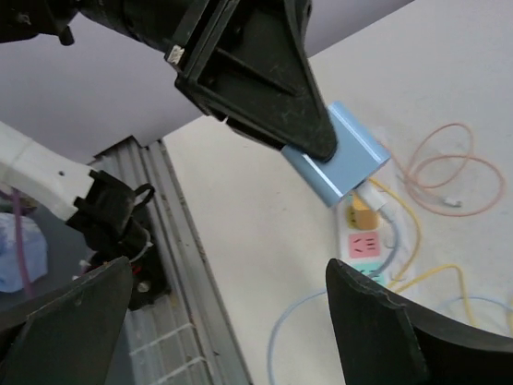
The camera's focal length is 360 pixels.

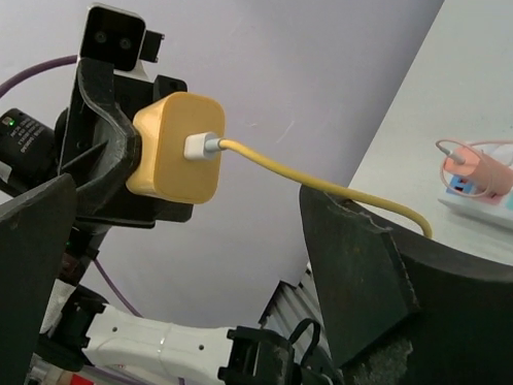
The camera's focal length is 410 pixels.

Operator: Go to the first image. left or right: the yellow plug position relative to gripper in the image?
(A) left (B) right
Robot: (B)
